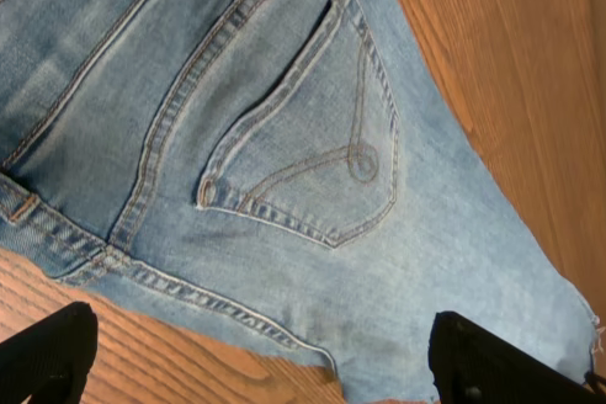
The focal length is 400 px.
Q1. Camera view: the stitched back pocket left or right of the gripper? Answer in a sentence.
A1. The stitched back pocket lies to the gripper's right.

Q2. How far must you still advance to be level with the stitched back pocket? Give it in centimeters. Answer in a sentence.
A2. Projected onto the approach axis, the distance from the fingertips to the stitched back pocket comes to 17.6 centimeters.

